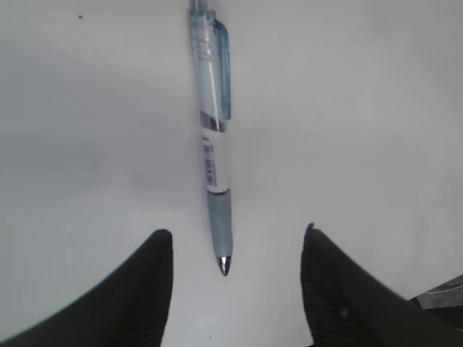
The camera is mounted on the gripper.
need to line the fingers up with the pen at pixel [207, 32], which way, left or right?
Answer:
Left
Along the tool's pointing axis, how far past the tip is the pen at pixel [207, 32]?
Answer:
Approximately 0.056 meters
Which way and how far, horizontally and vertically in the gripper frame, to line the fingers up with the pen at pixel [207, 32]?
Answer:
Left 0.012 meters; up 0.070 meters
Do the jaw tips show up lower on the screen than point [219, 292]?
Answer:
No
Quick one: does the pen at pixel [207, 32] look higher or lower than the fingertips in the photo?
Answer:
Higher
